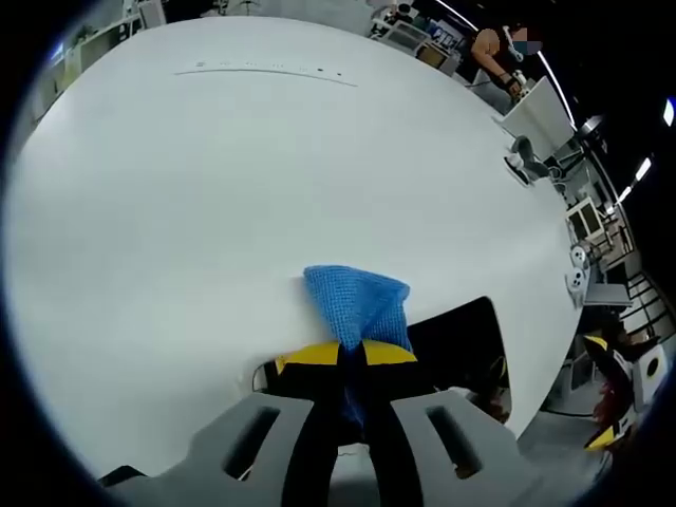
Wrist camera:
<question>How long would a straight line from the point at (332, 146) to the point at (405, 137) be? [centimeters] Roughly is fine. Format: JSON</question>
<answer>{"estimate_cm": 12}</answer>
<question>Give me the range from the camera to the point at (492, 152). [centimeters] Roughly is fine. Format: JSON</question>
<answer>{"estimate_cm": 44}</answer>
<question>What distance is the point at (200, 320) from the camera at? [centimeters] Roughly is fine. Format: JSON</question>
<answer>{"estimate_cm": 11}</answer>
<question>Any idea how far the point at (463, 252) is from the point at (492, 152)? [centimeters] Roughly is fine. Format: JSON</question>
<answer>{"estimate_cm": 42}</answer>
<question>Depth estimate for the point at (329, 119), please. [centimeters] Roughly is fine. Format: JSON</question>
<answer>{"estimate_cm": 23}</answer>
<question>Is the point at (463, 252) further back in the scene than the point at (405, 137)? Format: JSON</question>
<answer>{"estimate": false}</answer>
<question>What depth would a depth sensor at the camera report for the point at (335, 158)? [centimeters] Roughly is fine. Format: JSON</question>
<answer>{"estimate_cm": 21}</answer>
